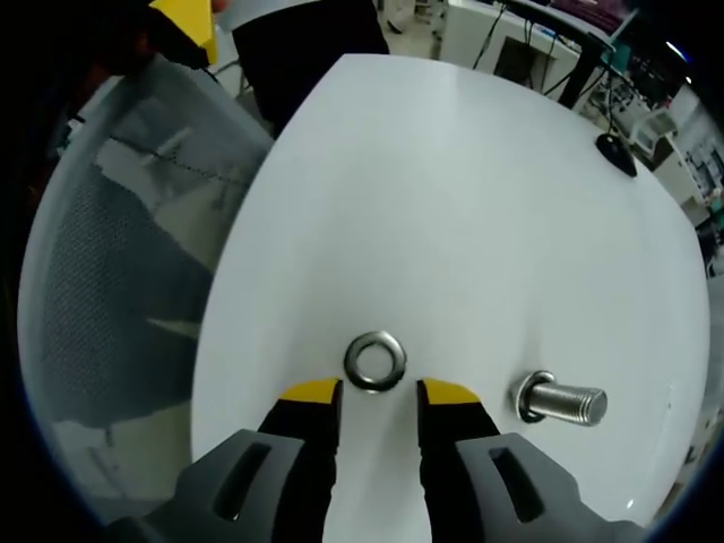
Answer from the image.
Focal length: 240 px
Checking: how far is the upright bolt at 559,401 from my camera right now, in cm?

8.1

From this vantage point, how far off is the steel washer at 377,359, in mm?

132

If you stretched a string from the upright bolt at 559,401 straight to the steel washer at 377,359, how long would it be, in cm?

10.7

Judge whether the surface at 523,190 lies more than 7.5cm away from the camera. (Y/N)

Y.

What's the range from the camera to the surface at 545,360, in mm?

126

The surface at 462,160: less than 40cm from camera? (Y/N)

Y.

